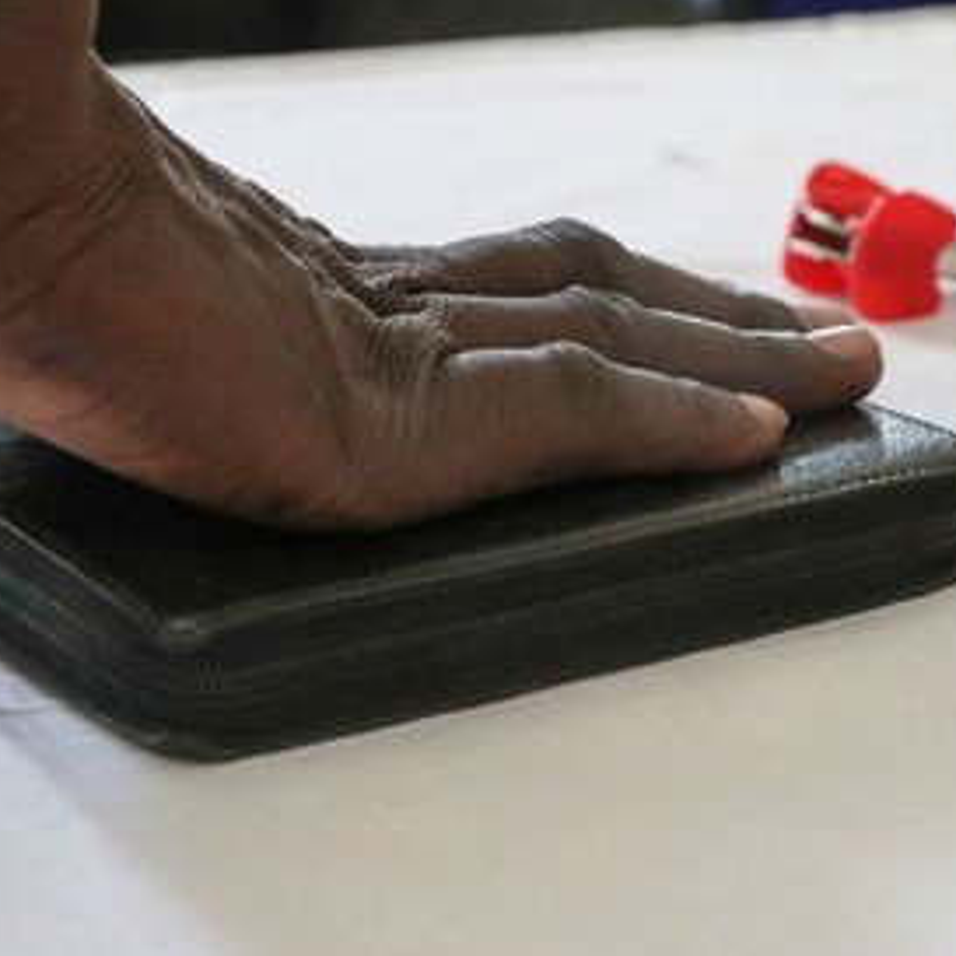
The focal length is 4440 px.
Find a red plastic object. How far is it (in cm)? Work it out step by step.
Location: (866, 243)
Opposite edges: (796, 208), (936, 274)
Apparent size = √((936 - 796)² + (274 - 208)²) = 155 px
Real size ≈ 3.6 cm
Distance = focal length · real size / apparent size = 4440 · 3.6 / 155 = 103.1 cm
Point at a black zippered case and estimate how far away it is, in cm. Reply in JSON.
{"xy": [383, 597], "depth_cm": 77.0}
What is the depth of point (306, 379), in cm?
77.8
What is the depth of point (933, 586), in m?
0.856
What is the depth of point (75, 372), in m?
0.755
